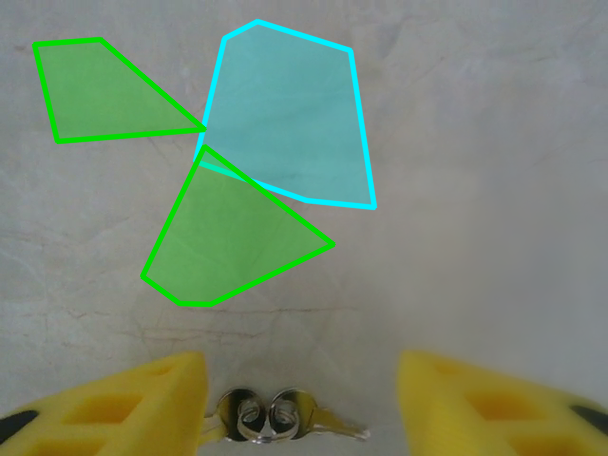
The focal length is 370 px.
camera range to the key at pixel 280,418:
10.2 centimetres.
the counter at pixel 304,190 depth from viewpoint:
10.0 centimetres.
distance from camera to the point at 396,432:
10.7 centimetres.
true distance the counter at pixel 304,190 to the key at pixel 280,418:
6.3 centimetres.
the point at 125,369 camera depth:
9.6 centimetres.
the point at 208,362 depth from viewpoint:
9.9 centimetres.
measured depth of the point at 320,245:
10.2 centimetres.
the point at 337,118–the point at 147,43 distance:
5.2 centimetres.
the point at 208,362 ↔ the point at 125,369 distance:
2.1 centimetres.
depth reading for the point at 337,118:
10.0 centimetres.
